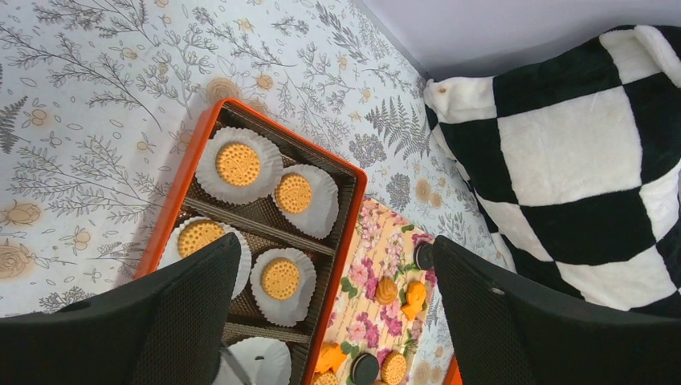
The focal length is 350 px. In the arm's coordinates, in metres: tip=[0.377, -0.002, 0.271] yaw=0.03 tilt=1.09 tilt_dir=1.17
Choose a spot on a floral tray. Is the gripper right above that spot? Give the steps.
Floral tray: pixel (369, 328)
Going straight down, the gripper lands at: (183, 225)
Offset right in the image ~ 0.264 m
Offset up in the image ~ -0.153 m
Image right, in the arm's axes = (cos(yaw), sin(yaw)) = (cos(0.03), sin(0.03)) = (1.000, 0.030)
Image up, in the arm's axes = (-sin(yaw), cos(yaw)) = (-0.030, 1.000)
Move = offset right * image right + offset up * image up = 0.264 * (1.000, 0.030) + (-0.153) * (-0.030, 1.000) = (0.269, -0.145) m
New position = tip + move = (0.377, -0.002) + (0.269, -0.145) = (0.646, -0.147) m
Length of the move = sqrt(0.269**2 + (-0.145)**2) = 0.306 m
Lined up (within 0.02 m)? 0.306 >= 0.02, so no
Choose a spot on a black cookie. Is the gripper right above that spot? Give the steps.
Black cookie: pixel (364, 365)
Going straight down, the gripper lands at: (183, 225)
Offset right in the image ~ 0.245 m
Offset up in the image ~ -0.198 m
Image right, in the arm's axes = (cos(yaw), sin(yaw)) = (cos(0.03), sin(0.03)) = (1.000, 0.030)
Image up, in the arm's axes = (-sin(yaw), cos(yaw)) = (-0.030, 1.000)
Move = offset right * image right + offset up * image up = 0.245 * (1.000, 0.030) + (-0.198) * (-0.030, 1.000) = (0.251, -0.191) m
New position = tip + move = (0.377, -0.002) + (0.251, -0.191) = (0.628, -0.193) m
Length of the move = sqrt(0.251**2 + (-0.191)**2) = 0.315 m
Lined up (within 0.02 m)? 0.315 >= 0.02, so no
